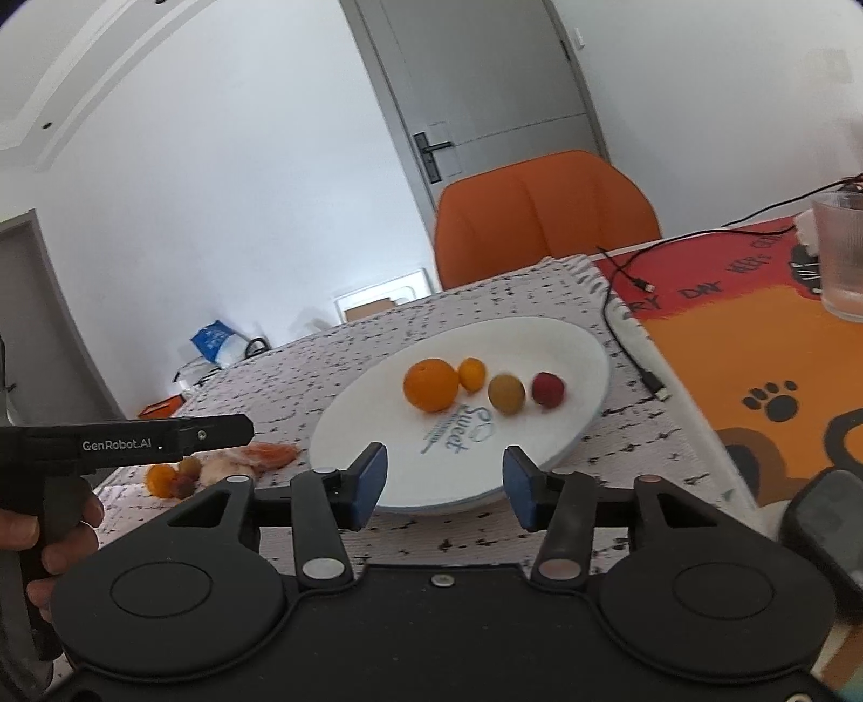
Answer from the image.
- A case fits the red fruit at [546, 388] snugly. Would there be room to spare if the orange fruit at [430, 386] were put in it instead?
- No.
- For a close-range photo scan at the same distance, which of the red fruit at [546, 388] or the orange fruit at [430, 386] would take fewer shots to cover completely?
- The red fruit.
